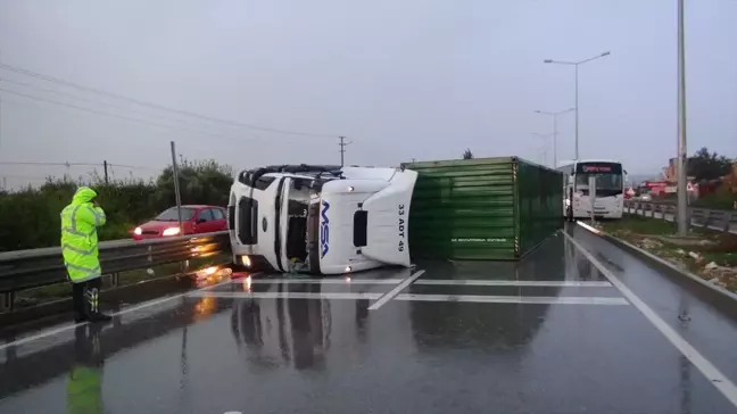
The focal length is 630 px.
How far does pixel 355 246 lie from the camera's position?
12719 mm

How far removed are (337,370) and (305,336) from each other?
5.00 ft

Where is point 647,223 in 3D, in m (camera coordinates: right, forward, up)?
(13.10, 29.67, -0.77)

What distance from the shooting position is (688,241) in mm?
19172

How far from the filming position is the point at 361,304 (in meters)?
9.41

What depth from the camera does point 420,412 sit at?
4.78 m

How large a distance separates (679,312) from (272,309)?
221 inches

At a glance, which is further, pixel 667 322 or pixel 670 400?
pixel 667 322

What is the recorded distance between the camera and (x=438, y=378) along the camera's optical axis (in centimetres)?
562

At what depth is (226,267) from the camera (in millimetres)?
14211

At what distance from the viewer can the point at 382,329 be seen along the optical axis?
25.1 ft

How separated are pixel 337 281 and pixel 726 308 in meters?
6.34

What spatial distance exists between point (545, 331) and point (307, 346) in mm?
2780

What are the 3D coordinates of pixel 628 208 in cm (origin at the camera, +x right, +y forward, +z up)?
(1750, 4259, -11)

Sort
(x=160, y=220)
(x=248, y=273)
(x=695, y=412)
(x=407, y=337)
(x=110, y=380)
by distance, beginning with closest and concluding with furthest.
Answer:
(x=695, y=412) → (x=110, y=380) → (x=407, y=337) → (x=248, y=273) → (x=160, y=220)

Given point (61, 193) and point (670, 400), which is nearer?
point (670, 400)

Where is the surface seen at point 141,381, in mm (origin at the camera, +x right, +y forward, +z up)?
(-2033, 5668, -1564)

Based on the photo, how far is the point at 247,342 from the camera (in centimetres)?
707

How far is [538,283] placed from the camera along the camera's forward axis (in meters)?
11.3

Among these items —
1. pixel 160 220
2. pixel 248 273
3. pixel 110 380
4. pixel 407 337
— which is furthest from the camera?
pixel 160 220

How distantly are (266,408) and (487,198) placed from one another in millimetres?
11059

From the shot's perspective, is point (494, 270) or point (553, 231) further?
point (553, 231)

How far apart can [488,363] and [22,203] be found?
16626 mm
